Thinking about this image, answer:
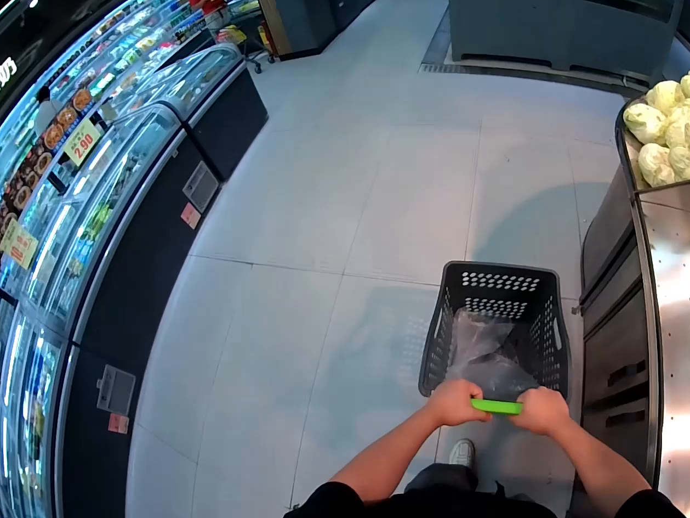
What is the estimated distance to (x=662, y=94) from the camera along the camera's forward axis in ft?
2.27

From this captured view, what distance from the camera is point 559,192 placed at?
5.541 feet

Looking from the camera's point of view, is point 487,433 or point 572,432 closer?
point 572,432

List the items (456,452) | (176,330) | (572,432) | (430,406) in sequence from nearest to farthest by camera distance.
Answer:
1. (572,432)
2. (430,406)
3. (456,452)
4. (176,330)

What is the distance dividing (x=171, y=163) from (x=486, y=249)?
2177 mm

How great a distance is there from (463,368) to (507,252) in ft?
2.52

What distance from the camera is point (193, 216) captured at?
7.884 feet

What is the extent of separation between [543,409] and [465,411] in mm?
133

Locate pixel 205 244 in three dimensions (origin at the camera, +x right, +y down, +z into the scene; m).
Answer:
(-1.061, -0.114, 2.390)

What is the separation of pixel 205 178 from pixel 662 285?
2.81 meters

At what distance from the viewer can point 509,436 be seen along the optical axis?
3.741ft

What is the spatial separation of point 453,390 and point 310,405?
3.804ft

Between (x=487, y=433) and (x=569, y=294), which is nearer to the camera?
(x=487, y=433)

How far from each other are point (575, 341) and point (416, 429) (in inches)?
44.19

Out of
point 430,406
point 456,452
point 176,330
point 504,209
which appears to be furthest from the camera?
point 176,330

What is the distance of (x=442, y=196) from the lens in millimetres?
1913

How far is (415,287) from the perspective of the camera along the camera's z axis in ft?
5.49

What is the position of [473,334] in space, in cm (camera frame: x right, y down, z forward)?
(48.8, 29.4, 121.1)

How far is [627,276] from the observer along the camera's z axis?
0.82 metres

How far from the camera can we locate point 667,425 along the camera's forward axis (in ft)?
1.27

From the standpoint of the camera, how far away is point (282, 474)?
143.9cm

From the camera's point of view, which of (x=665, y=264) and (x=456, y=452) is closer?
(x=665, y=264)

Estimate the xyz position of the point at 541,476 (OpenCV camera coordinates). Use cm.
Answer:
(75.8, 92.8, 102.0)
